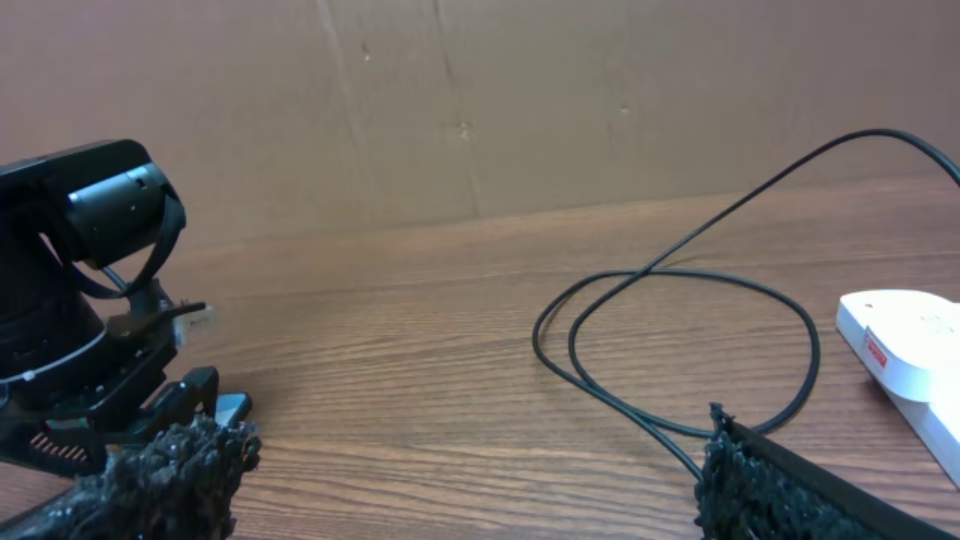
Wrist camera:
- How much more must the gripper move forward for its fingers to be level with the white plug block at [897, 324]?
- 17.2 centimetres in the pointing direction.
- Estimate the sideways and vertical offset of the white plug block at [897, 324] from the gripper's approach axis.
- Go 24.5 centimetres to the right and 7.6 centimetres down.
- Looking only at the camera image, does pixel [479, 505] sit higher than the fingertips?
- No.
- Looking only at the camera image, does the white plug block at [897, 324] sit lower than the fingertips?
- No.
